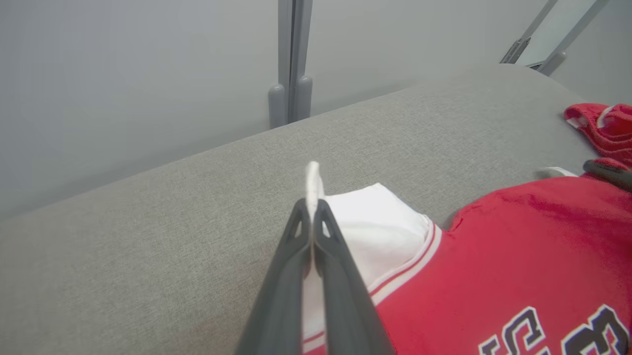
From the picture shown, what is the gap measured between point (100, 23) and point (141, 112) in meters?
0.131

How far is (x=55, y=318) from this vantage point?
0.503 feet

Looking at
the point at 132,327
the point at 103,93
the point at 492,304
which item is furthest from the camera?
the point at 103,93

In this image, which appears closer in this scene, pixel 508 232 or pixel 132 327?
pixel 132 327

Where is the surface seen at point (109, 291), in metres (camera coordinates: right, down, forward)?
(-0.147, 0.073, 0.167)

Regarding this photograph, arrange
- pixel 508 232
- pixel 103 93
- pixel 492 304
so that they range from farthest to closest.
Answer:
pixel 103 93
pixel 508 232
pixel 492 304

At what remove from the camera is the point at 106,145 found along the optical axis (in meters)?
0.390

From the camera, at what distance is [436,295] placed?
0.605ft

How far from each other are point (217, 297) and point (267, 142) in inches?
6.54

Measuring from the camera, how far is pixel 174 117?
0.411 meters

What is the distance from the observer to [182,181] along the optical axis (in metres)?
0.232

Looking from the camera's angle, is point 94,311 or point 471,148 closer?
point 94,311

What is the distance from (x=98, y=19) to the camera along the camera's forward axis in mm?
270

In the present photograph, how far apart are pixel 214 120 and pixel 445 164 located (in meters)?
0.393

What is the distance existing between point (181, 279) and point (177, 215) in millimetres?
58

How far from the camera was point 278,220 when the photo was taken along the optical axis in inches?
8.39

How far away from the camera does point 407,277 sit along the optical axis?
18.5cm

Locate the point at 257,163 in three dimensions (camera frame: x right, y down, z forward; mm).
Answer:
(-60, -26, 254)

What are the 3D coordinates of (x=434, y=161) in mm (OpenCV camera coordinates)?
(135, -32, 273)

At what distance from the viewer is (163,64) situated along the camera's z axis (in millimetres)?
341

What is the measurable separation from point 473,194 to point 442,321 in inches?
5.40

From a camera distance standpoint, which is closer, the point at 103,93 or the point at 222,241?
the point at 222,241

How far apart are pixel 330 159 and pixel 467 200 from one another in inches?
5.79
